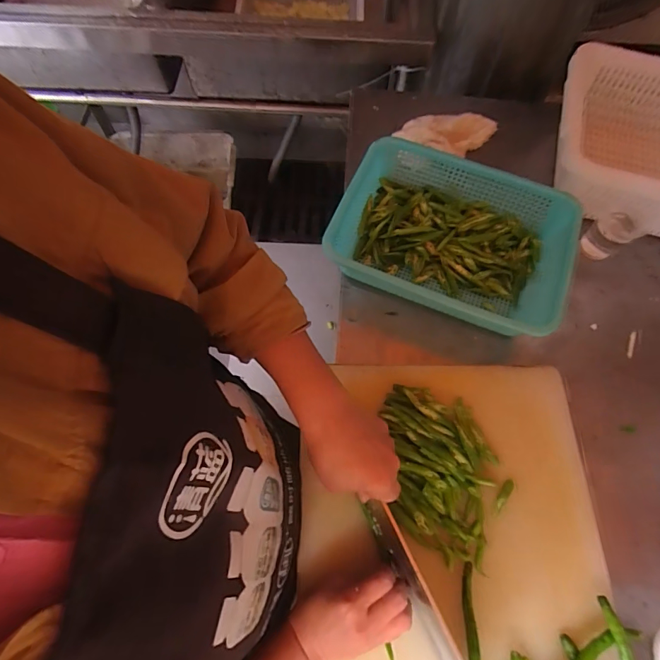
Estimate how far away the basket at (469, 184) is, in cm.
61.2
